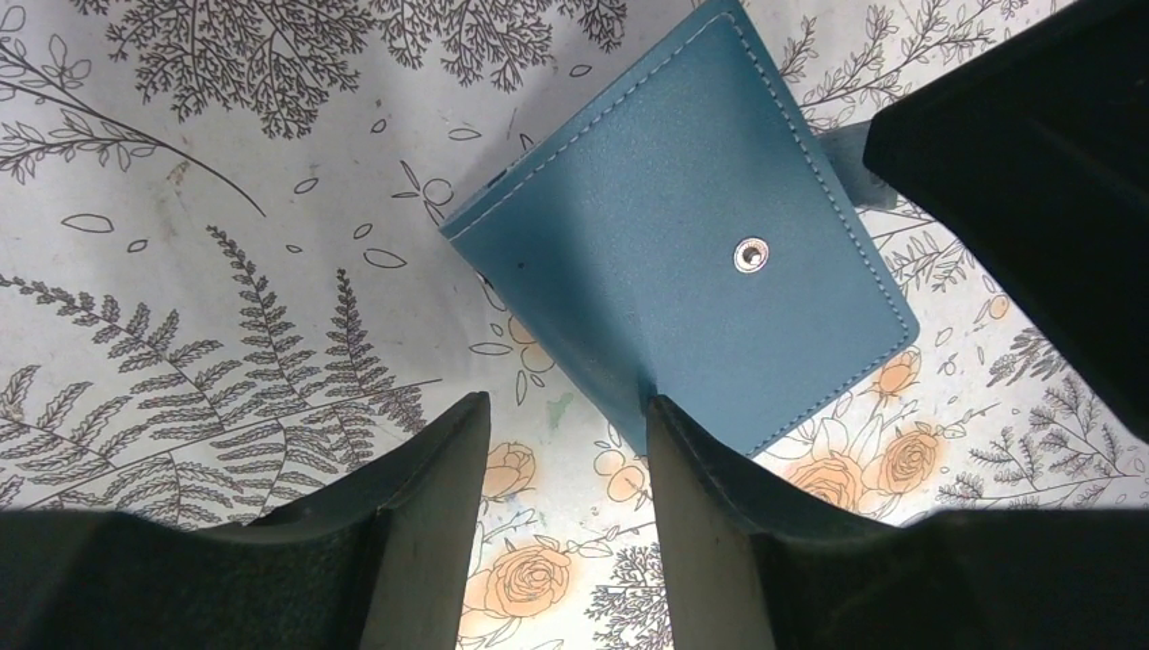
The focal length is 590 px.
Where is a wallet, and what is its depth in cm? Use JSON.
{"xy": [664, 240], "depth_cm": 13.2}
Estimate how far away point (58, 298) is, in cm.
12.4
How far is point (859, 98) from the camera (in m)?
0.169
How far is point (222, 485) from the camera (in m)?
0.144
